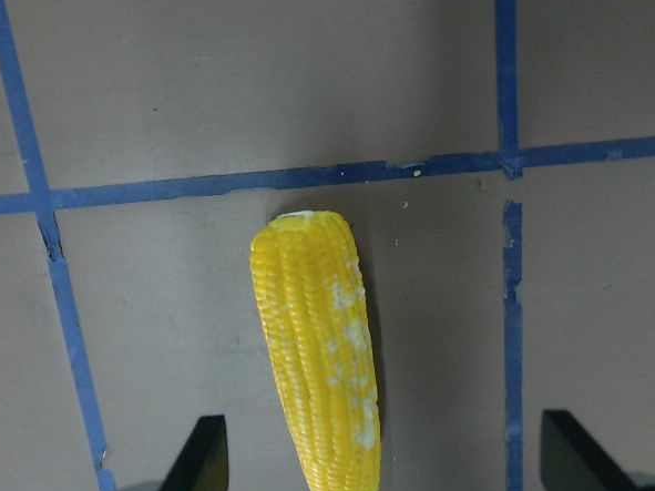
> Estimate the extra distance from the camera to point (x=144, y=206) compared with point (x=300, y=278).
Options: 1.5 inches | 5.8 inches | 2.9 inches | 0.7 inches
1.5 inches
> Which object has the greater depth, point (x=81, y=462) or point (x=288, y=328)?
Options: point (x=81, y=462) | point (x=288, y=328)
point (x=81, y=462)
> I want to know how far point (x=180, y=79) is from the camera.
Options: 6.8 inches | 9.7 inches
9.7 inches
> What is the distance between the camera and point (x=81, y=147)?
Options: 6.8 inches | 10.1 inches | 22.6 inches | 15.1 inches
10.1 inches
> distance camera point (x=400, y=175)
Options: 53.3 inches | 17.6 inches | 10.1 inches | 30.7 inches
10.1 inches
